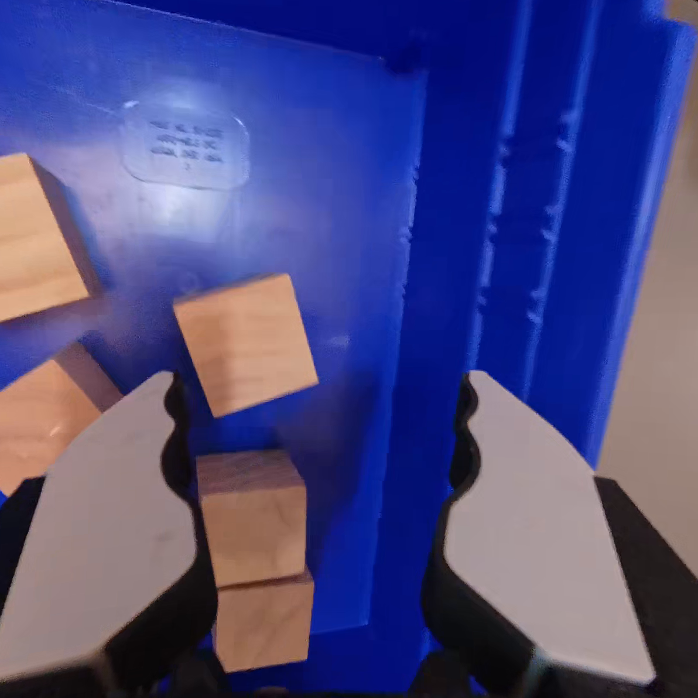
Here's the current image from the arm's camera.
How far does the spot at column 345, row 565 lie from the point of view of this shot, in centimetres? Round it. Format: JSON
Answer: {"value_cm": 23}
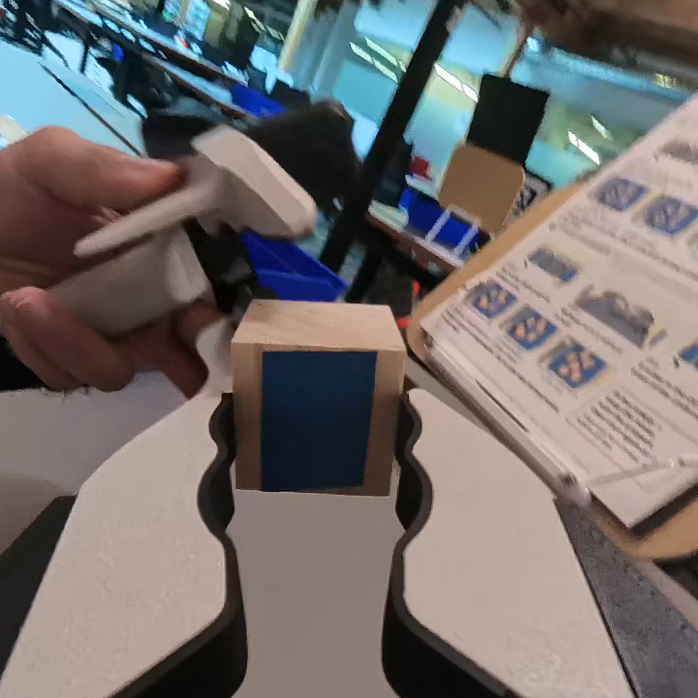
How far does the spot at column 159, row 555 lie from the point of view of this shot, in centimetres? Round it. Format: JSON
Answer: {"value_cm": 8}
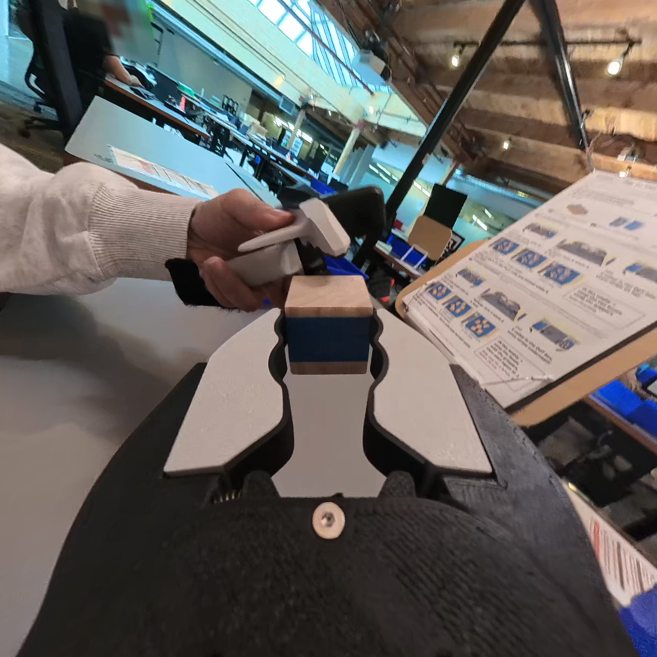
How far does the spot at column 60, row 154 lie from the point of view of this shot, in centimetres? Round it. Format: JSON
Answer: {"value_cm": 244}
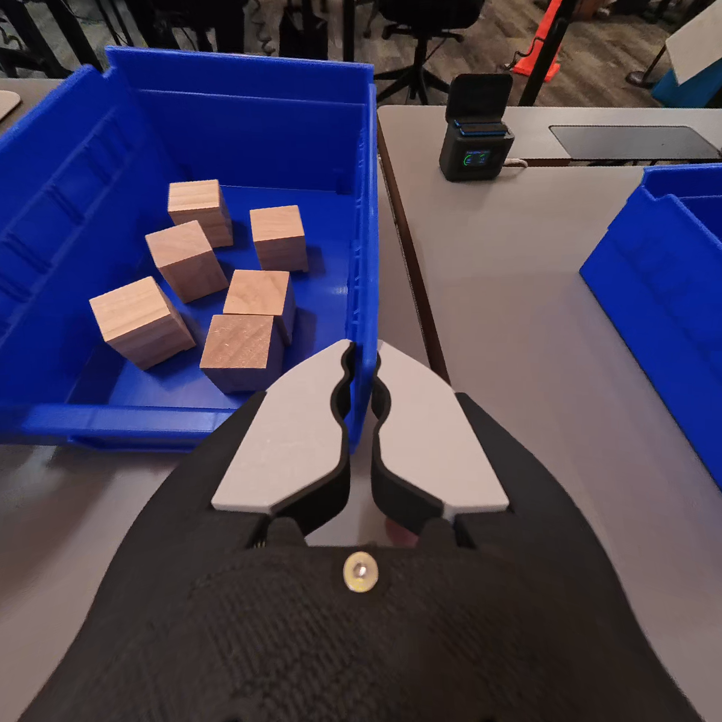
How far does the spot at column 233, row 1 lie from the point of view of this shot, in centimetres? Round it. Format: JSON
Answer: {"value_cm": 131}
